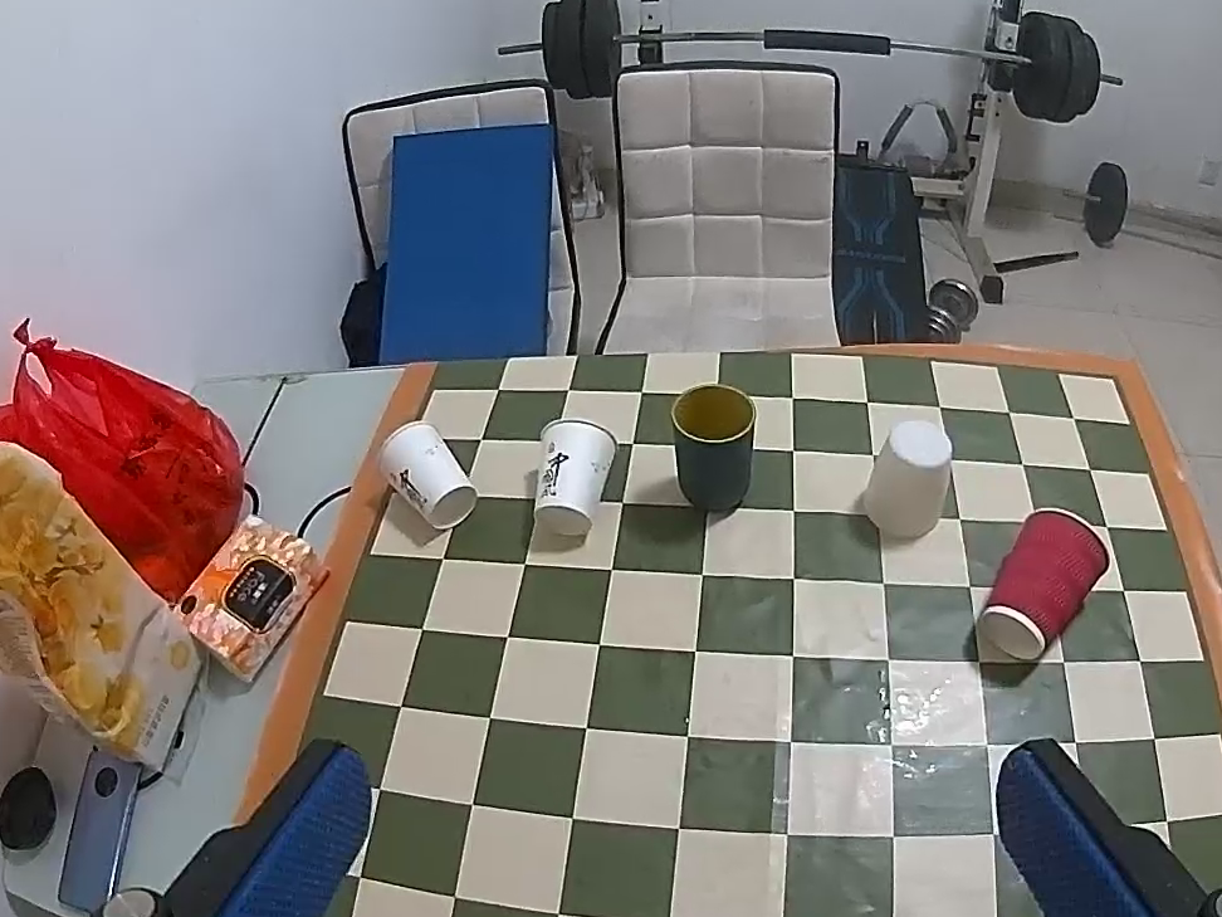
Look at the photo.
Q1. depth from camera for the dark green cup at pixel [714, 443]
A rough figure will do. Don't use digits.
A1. Sixty-two centimetres

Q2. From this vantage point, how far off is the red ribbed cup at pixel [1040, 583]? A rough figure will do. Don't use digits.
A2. Fifty-seven centimetres

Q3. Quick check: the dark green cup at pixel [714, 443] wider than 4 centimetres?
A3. Yes

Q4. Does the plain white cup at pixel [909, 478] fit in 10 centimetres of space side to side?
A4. Yes

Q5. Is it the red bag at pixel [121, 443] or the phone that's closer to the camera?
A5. The phone

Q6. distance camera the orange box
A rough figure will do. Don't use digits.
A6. Sixty-one centimetres

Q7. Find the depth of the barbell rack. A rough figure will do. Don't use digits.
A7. One hundred seventy-two centimetres

